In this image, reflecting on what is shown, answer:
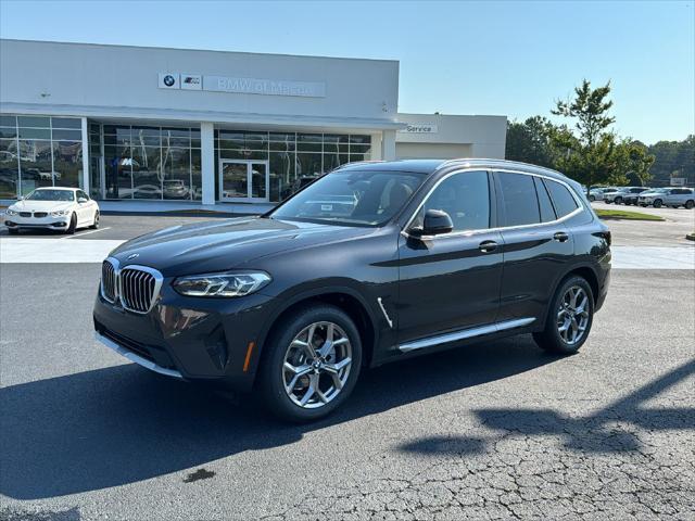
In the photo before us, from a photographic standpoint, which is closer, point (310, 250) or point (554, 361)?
point (310, 250)

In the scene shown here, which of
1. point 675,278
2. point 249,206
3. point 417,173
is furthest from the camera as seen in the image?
point 249,206

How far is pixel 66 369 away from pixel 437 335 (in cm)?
325

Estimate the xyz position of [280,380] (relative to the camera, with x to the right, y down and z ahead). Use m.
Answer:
(-0.44, 0.80, 3.89)

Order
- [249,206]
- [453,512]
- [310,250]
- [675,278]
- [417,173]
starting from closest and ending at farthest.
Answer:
1. [453,512]
2. [310,250]
3. [417,173]
4. [675,278]
5. [249,206]

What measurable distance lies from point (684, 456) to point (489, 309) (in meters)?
1.80

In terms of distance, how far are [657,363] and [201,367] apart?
4.57 metres

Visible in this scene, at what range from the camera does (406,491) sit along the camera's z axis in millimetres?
3285

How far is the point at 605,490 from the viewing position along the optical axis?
11.0ft

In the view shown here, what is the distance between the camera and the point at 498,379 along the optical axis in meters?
5.25

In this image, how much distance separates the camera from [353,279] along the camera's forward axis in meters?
4.14

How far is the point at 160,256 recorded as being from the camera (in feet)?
13.0

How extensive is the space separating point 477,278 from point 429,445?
1.60 metres

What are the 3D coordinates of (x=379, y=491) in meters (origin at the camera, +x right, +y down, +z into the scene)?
(0.18, 1.29, 3.29)

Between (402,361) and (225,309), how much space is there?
249 centimetres

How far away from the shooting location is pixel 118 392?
4.66 m

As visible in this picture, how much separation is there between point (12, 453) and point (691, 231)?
93.1ft

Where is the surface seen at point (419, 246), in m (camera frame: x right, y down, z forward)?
(0.56, -0.11, 4.55)

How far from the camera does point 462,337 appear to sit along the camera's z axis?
193 inches

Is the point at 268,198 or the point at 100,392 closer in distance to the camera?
the point at 100,392

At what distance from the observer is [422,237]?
455cm

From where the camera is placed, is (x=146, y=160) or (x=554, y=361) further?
(x=146, y=160)

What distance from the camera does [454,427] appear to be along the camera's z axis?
4.16 meters
